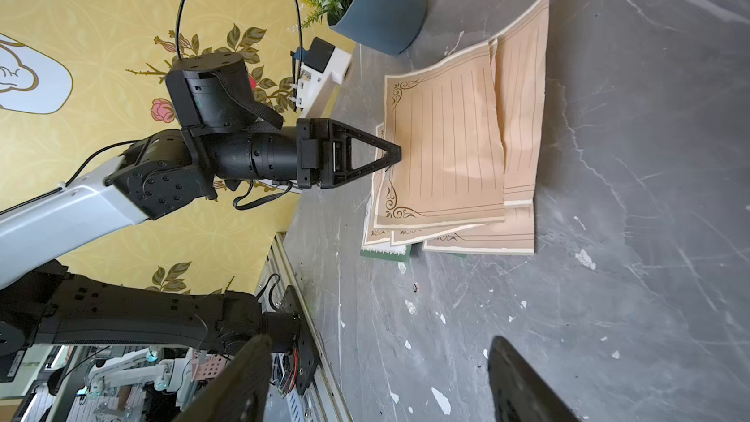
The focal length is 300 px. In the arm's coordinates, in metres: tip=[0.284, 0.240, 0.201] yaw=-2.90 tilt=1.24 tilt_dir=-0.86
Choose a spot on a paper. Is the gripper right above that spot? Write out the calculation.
Paper: at (449, 148)
Spot straight below the gripper: (612, 367)
Gap right in the picture ≈ -0.076 m
Gap up in the picture ≈ 0.194 m
Picture right, in the arm's axes = (cos(yaw), sin(yaw)) = (cos(-2.90), sin(-2.90)) = (-0.971, -0.239)
Picture up, in the arm's axes = (-sin(yaw), cos(yaw)) = (0.239, -0.971)
Move = gap right × picture right + gap up × picture up = -0.076 × (-0.971, -0.239) + 0.194 × (0.239, -0.971) = (0.120, -0.170) m
New position = tip + move = (0.284, 0.240) + (0.120, -0.170) = (0.404, 0.070) m
Length of the move = √(0.120² + (-0.170)²) = 0.208 m
Lined up (within 0.02 m)? 0.208 ≥ 0.02, so no
